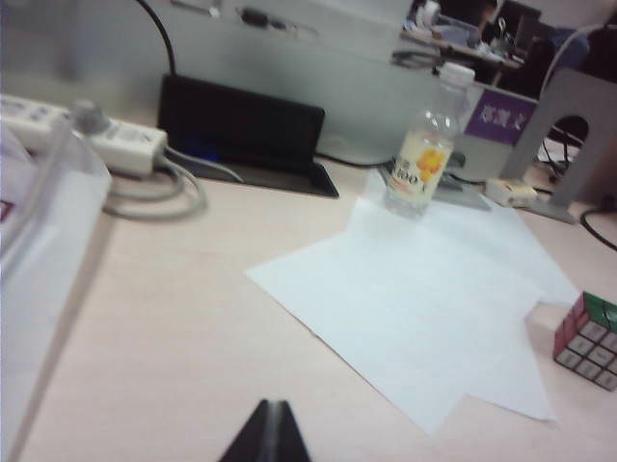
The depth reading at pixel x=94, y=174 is 42.8 cm.
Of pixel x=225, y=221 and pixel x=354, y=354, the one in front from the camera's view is pixel x=354, y=354.
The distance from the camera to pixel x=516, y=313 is 46.8 cm.
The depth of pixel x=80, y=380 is 27.5 cm.
